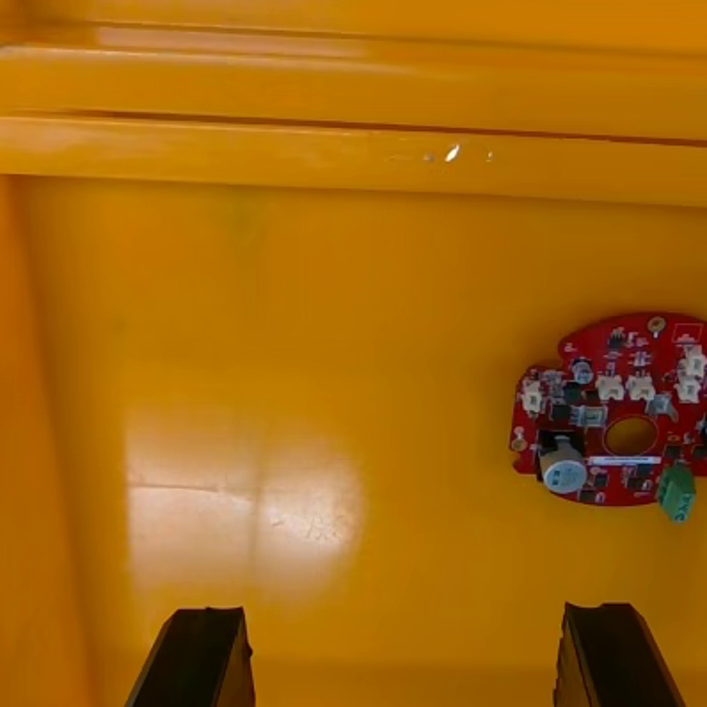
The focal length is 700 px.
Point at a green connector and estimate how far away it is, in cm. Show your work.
Location: (675, 491)
Edge pixels: (676, 466), (676, 521)
Size in the image = 521 - 466 = 55 px
True size ≈ 2.1 cm
Distance = focal length * true size / size in the image = 700 * 2.1 / 55 = 26.7 cm
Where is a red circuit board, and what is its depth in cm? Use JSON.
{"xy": [569, 397], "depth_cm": 25.3}
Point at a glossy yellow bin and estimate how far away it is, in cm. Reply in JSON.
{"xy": [297, 141], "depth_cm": 17.2}
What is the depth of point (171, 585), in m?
0.30
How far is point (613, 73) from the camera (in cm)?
16.7
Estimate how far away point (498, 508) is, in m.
0.29
